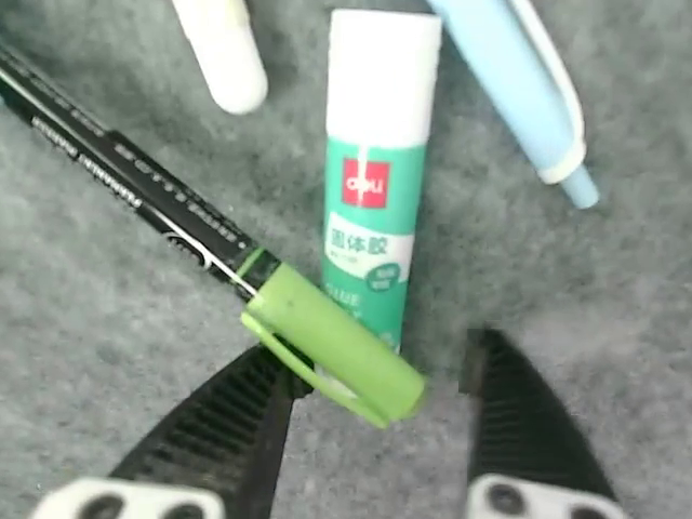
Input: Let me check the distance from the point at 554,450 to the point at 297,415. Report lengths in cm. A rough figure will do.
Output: The estimated distance from the point at 297,415 to the point at 554,450 is 7 cm.
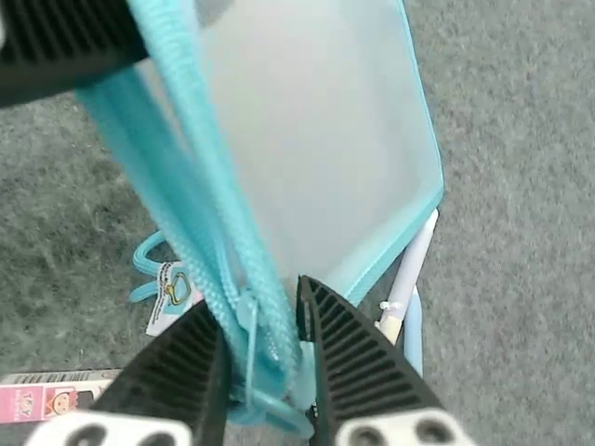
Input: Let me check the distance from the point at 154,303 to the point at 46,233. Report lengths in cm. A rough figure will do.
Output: The estimated distance from the point at 46,233 to the point at 154,303 is 6 cm.
